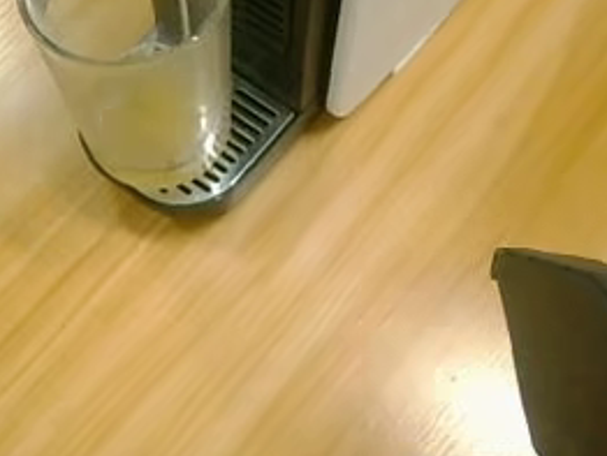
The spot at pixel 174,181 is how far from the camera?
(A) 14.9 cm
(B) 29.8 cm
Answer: B
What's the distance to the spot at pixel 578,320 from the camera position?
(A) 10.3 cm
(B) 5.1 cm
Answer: A
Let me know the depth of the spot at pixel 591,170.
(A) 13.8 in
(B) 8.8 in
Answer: A
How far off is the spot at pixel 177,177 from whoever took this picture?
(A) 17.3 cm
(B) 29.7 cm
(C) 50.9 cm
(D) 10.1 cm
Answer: B
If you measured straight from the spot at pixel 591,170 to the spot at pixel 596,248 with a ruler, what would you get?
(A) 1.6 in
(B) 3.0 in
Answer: A
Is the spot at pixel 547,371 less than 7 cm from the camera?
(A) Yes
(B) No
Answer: B
